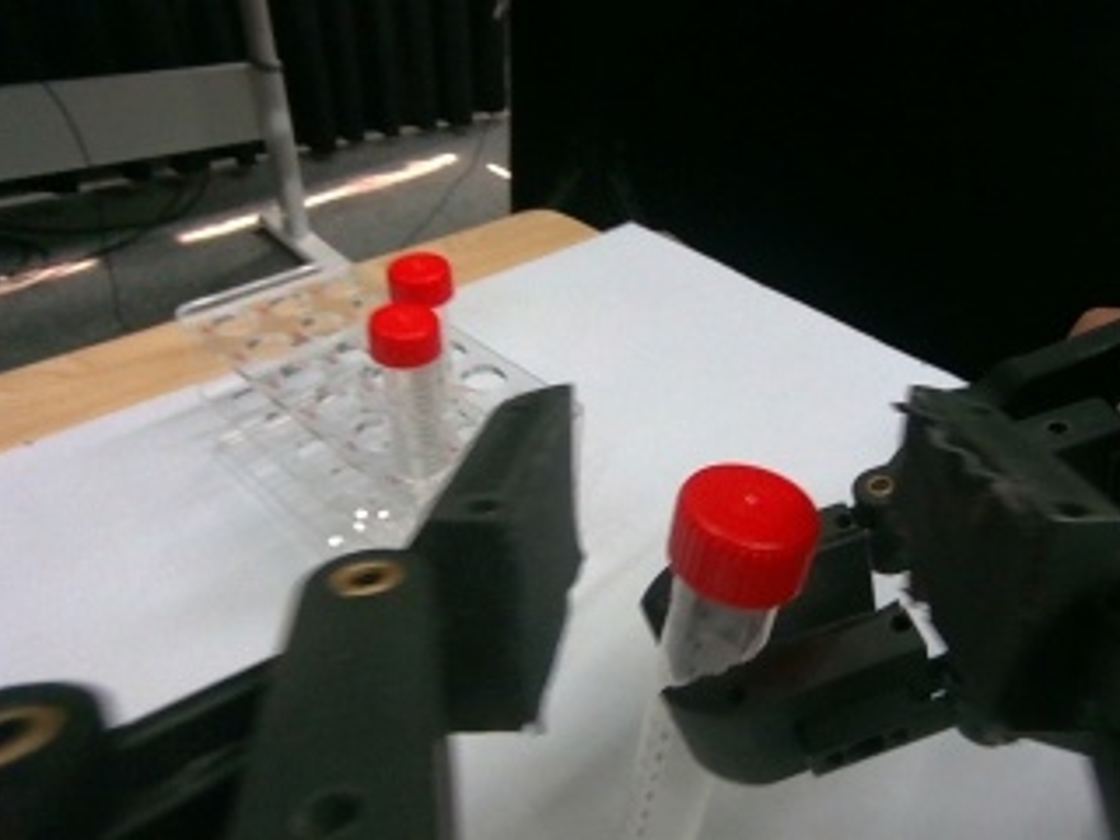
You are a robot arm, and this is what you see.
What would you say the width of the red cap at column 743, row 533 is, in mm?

The red cap at column 743, row 533 has a width of 19mm.

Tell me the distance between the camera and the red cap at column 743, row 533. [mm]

The z-distance from the camera to the red cap at column 743, row 533 is 103mm.

